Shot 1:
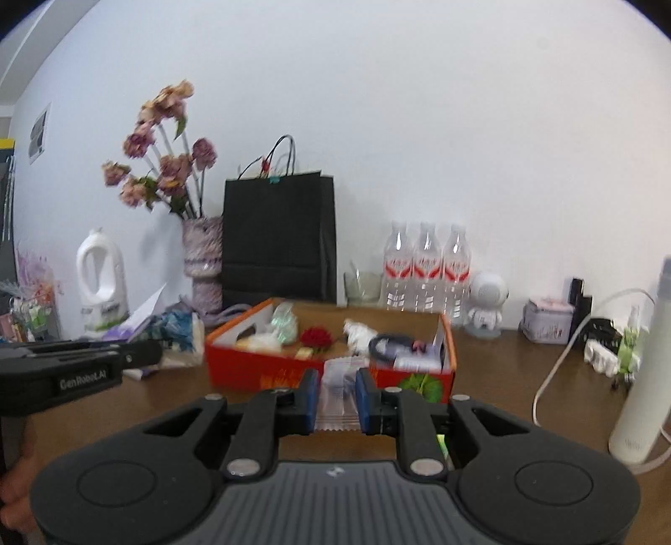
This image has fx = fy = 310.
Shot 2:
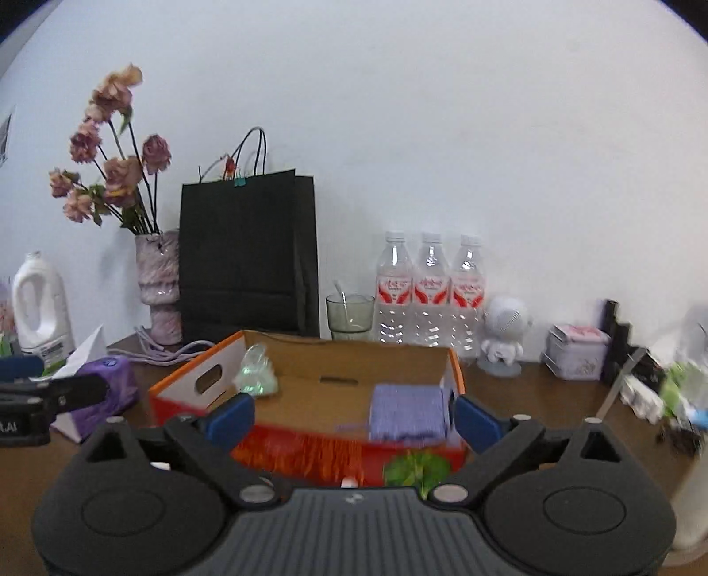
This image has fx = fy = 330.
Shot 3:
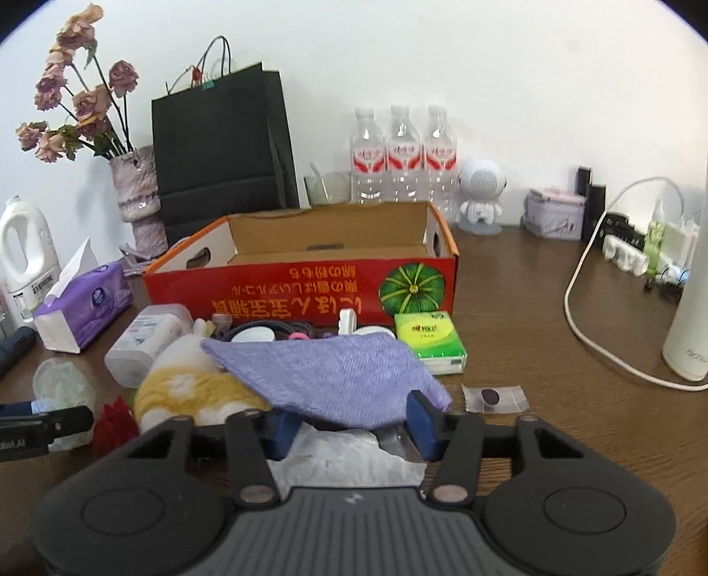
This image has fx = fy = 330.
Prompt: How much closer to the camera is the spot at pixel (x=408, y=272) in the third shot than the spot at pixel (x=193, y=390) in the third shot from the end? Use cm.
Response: 12.4 cm

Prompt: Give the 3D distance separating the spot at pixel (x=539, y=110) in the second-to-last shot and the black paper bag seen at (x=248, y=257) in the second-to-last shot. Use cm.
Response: 58.4 cm

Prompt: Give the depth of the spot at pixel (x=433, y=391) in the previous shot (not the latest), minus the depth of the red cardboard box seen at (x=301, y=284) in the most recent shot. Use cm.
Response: 15.4 cm

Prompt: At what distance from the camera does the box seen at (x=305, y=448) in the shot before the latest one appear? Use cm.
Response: 26.6 cm

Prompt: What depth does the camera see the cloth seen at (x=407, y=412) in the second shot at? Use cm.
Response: 39.6 cm

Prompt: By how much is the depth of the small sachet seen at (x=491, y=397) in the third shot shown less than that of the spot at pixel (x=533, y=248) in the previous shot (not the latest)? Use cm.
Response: 30.5 cm

